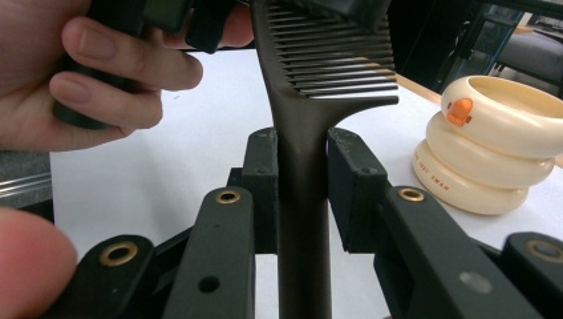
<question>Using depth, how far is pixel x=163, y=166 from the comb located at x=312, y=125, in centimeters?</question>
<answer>20.0 centimetres</answer>
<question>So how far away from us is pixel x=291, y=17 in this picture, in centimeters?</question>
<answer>10.3 centimetres</answer>
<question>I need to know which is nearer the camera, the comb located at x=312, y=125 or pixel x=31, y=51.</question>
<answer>the comb located at x=312, y=125</answer>
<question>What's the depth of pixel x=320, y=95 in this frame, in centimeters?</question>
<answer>9.9 centimetres</answer>
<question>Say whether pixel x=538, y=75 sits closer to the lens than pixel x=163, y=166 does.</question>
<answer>no</answer>
